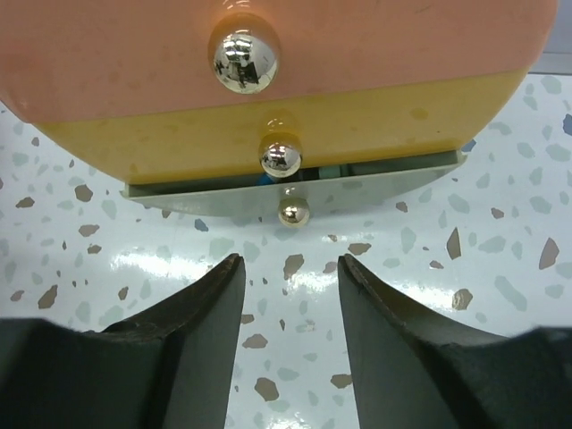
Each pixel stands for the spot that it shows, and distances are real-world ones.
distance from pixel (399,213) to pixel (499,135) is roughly 0.115 metres
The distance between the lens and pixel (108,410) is 0.049 metres.
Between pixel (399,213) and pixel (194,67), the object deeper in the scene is pixel (399,213).
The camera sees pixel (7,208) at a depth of 0.347 metres.
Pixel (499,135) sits 0.309 metres from the camera.
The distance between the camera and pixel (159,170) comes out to 0.213 metres.
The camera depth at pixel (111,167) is 0.212 metres.
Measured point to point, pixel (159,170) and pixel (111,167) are 0.029 metres apart.
